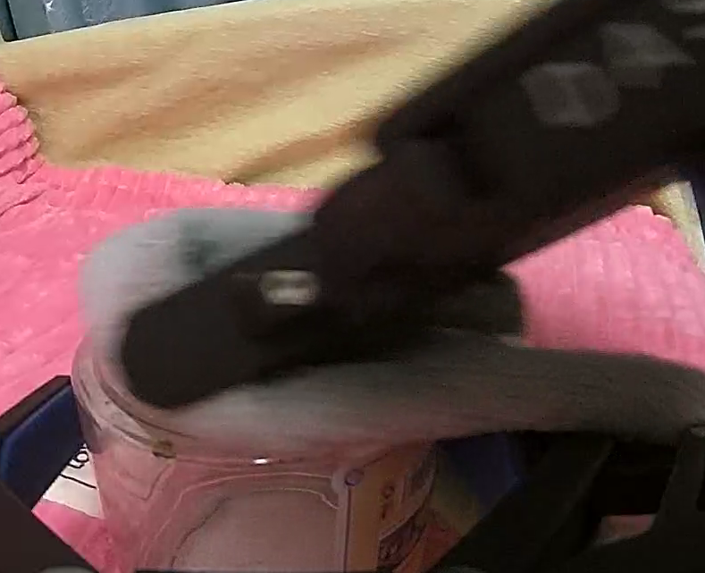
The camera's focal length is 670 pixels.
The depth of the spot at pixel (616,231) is 41 centimeters.
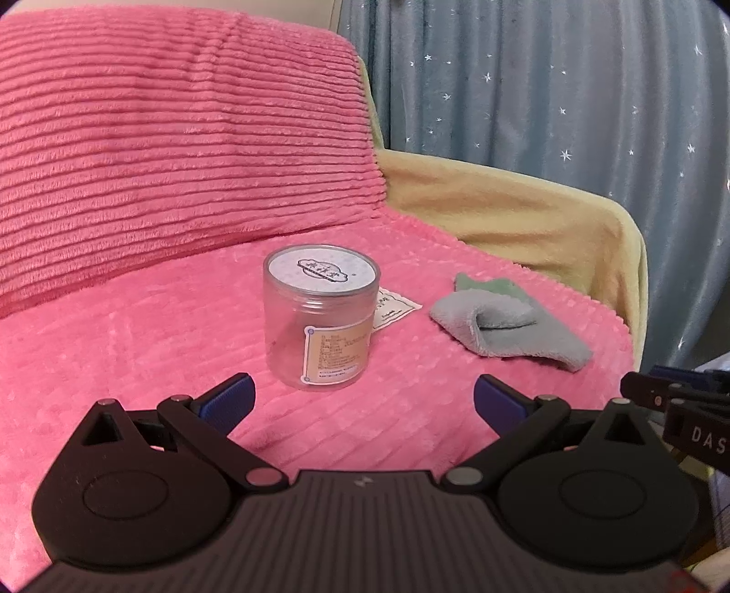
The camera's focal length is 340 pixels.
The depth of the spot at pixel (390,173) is 69 centimeters.
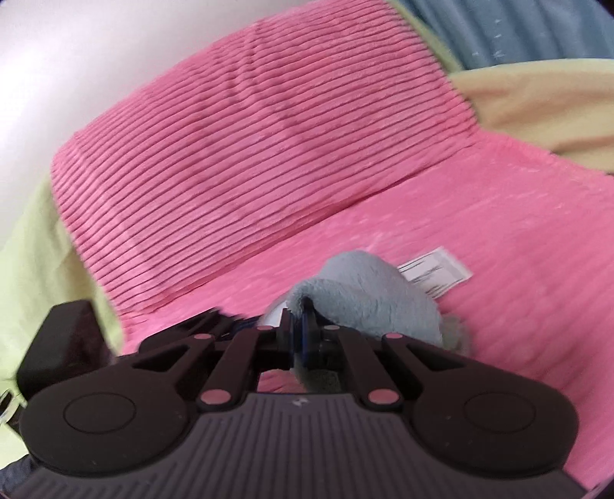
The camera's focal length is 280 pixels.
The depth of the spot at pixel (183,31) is 53 centimeters.
